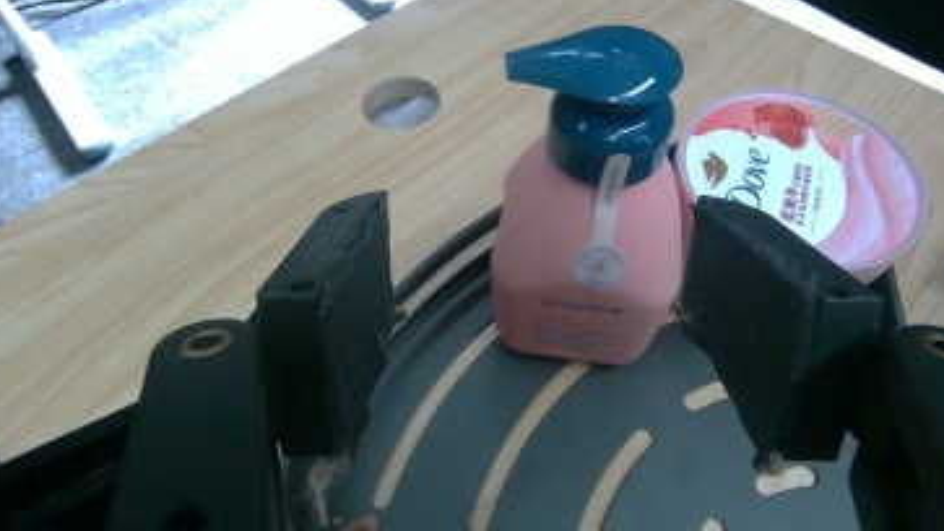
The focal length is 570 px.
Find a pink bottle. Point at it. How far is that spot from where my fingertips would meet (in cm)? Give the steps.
Where the fingertips would meet: pixel (537, 257), depth: about 11.4 cm
Pink bottle: pixel (586, 251), depth: about 18.4 cm
Ahead = object depth - fingertip depth = 18.4 - 11.4 = 7.0 cm
Right of the fingertips: about 2.2 cm
Down from the fingertips: about 0.3 cm
Straight-line distance = sqrt(ahead^2 + right^2 + down^2) = sqrt(7.0^2 + 2.2^2 + 0.3^2) = 7.3 cm
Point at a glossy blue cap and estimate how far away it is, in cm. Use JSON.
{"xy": [612, 68], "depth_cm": 15.3}
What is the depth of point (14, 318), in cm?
27.8
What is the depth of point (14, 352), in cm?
26.8
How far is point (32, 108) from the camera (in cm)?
126.4
